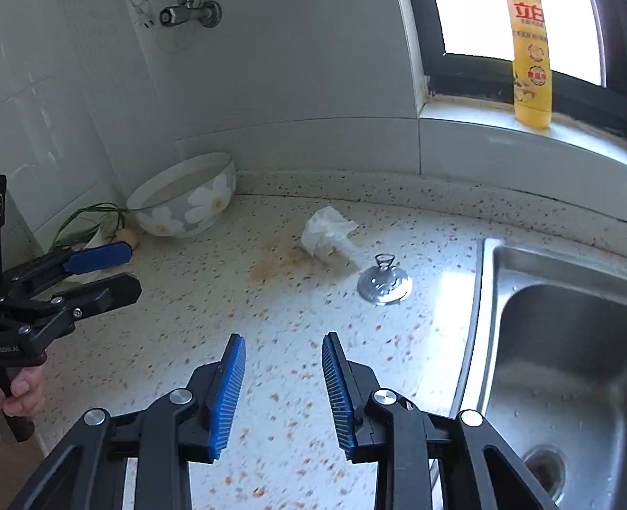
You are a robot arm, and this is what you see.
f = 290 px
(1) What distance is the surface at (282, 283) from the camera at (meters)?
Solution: Around 0.327 m
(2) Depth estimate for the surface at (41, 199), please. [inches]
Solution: Around 15.8 in
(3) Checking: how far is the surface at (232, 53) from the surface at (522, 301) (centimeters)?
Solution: Around 52.3 cm
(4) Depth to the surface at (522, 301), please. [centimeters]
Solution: Around 27.8 cm
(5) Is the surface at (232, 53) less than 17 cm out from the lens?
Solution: No
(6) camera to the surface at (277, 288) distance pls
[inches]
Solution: Around 12.7 in
